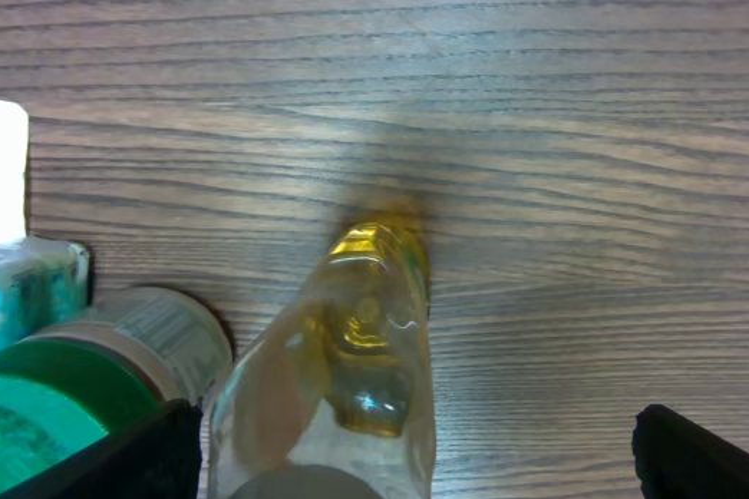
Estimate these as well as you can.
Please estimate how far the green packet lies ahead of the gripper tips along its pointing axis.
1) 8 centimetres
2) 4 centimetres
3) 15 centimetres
1
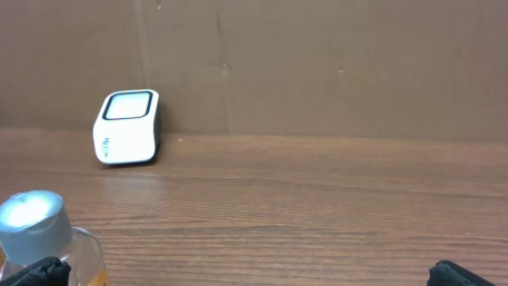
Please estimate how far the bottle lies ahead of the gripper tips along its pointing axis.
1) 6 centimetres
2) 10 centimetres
1
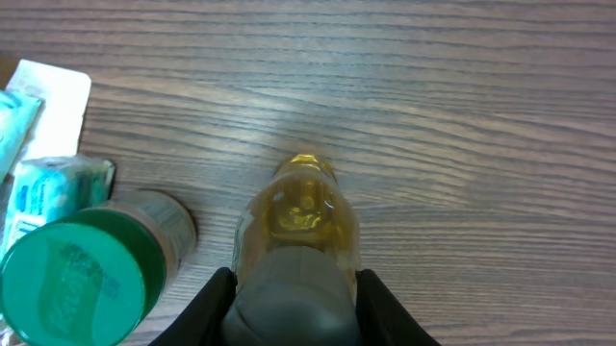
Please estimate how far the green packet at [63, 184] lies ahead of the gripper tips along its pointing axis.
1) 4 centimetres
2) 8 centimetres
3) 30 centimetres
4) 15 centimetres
2
